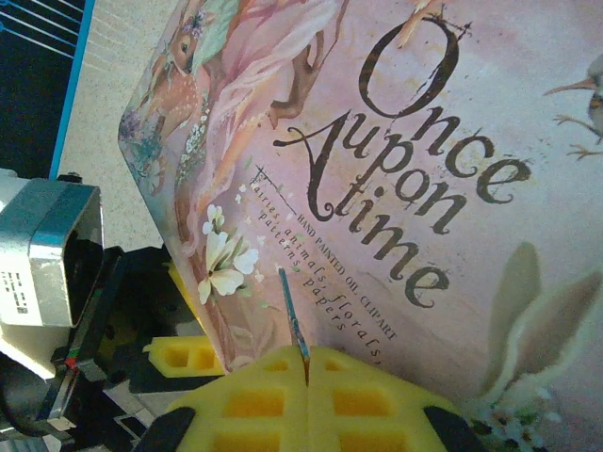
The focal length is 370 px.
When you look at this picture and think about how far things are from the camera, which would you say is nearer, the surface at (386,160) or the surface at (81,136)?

The surface at (386,160).

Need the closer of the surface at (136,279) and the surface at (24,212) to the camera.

The surface at (24,212).

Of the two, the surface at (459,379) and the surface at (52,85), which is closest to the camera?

The surface at (459,379).

